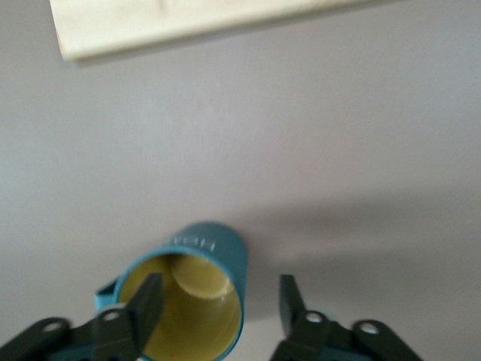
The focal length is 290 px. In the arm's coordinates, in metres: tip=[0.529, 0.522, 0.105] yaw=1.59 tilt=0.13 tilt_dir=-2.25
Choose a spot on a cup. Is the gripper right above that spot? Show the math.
Cup: pixel (194, 310)
Spot straight below the gripper: (230, 269)
Error right in the picture: about -0.038 m
Error up in the picture: about -0.052 m
Picture right, in the arm's axes = (cos(yaw), sin(yaw)) = (cos(1.59), sin(1.59)) = (-0.019, 1.000)
Picture up, in the arm's axes = (-sin(yaw), cos(yaw)) = (-1.000, -0.019)
Move = error right * picture right + error up * picture up = -0.038 * (-0.019, 1.000) + (-0.052) * (-1.000, -0.019) = (0.053, -0.037) m
New position = tip + move = (0.529, 0.522) + (0.053, -0.037) = (0.582, 0.485) m
Distance to move = sqrt(0.053^2 + (-0.037)^2) = 0.065 m
Lined up (within 0.02 m)? 0.065 >= 0.02, so no
